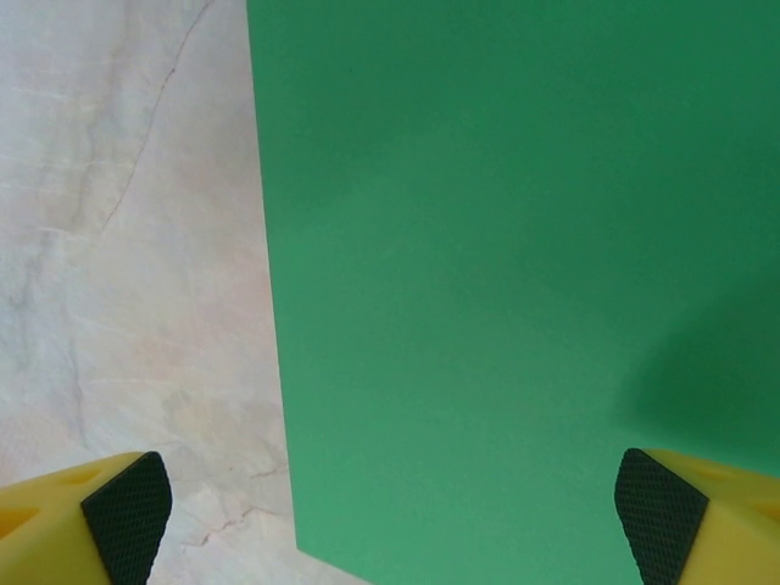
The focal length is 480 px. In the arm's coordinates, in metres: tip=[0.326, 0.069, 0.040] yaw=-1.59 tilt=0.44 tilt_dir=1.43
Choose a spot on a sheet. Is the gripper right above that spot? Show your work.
Sheet: pixel (512, 268)
Going straight down, the gripper lands at: (444, 390)
Gap right in the picture ≈ 0.014 m
Gap up in the picture ≈ 0.034 m
Picture right, in the arm's axes = (cos(yaw), sin(yaw)) = (cos(-1.59), sin(-1.59)) = (-0.019, -1.000)
Picture up, in the arm's axes = (-sin(yaw), cos(yaw)) = (1.000, -0.019)
Move = gap right · picture right + gap up · picture up = 0.014 · (-0.019, -1.000) + 0.034 · (1.000, -0.019) = (0.034, -0.015) m
Goal = tip + move = (0.326, 0.069) + (0.034, -0.015) = (0.360, 0.054) m
Length of the move = √(0.034² + (-0.015)²) = 0.037 m
Lined up (within 0.02 m)? 0.037 ≥ 0.02, so no
